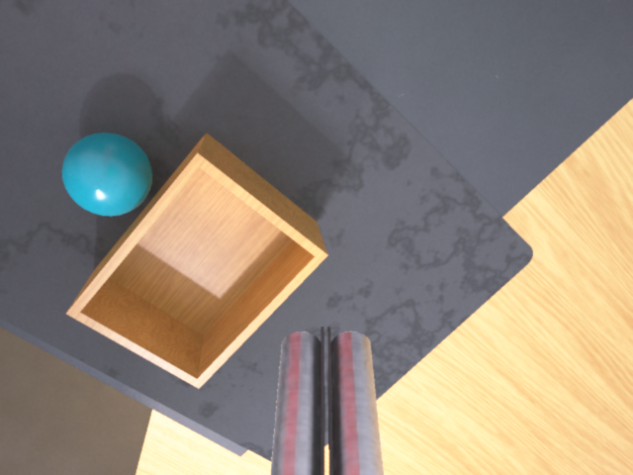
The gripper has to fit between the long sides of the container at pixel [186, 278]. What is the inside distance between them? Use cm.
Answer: 11.7
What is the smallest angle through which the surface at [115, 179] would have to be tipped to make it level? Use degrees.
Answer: 25
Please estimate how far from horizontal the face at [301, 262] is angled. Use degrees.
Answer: 89
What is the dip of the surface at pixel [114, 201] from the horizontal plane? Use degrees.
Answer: 30
